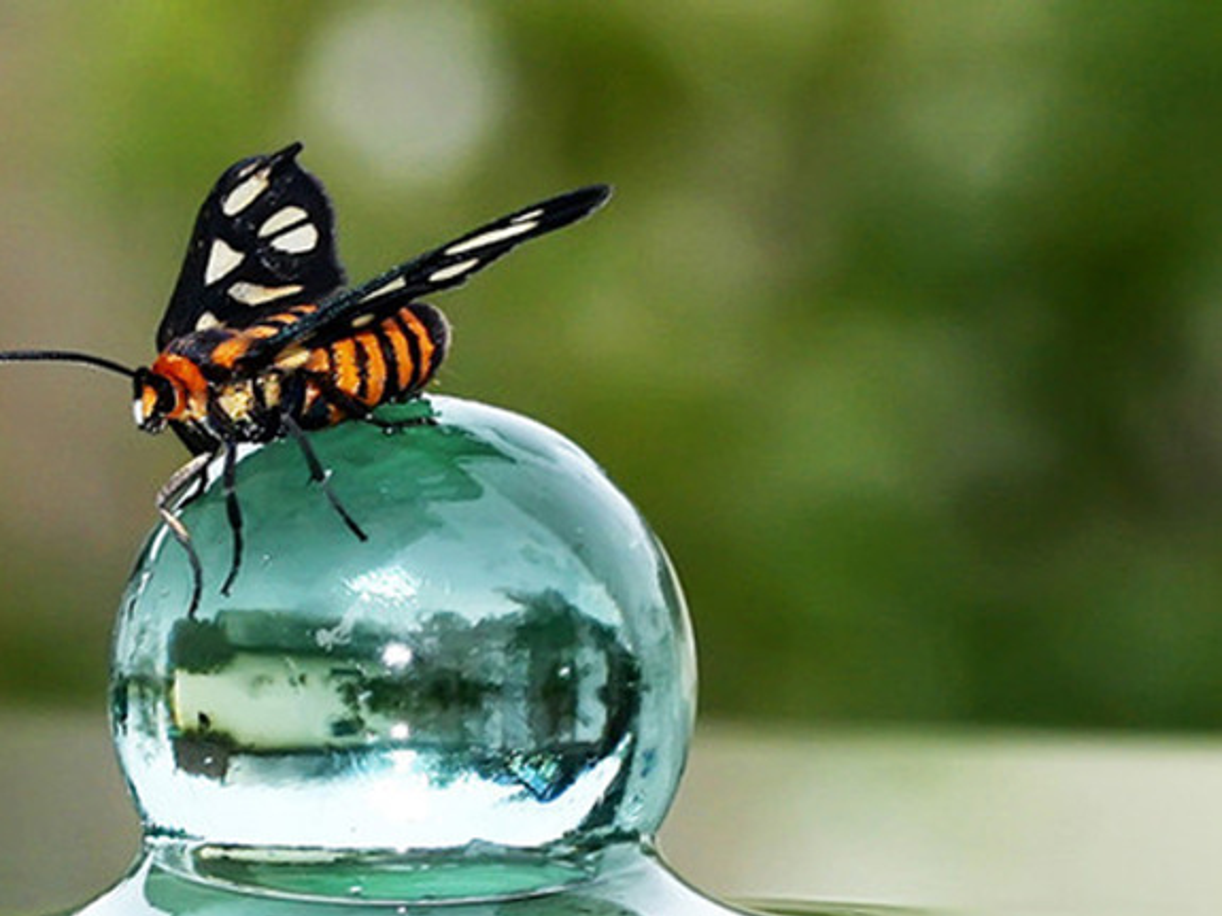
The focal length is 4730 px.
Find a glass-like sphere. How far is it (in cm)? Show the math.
Location: (406, 653)
Edge pixels: (115, 674), (687, 634)
Size in pixels = √((687 - 115)² + (674 - 634)²) = 573 px
Actual size ≈ 2.5 cm
Distance = focal length · actual size / size in pixels = 4730 · 2.5 / 573 = 20.6 cm
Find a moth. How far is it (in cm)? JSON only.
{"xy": [292, 328], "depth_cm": 20.7}
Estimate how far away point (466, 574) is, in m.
0.200
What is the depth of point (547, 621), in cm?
20.1
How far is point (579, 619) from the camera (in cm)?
20.2
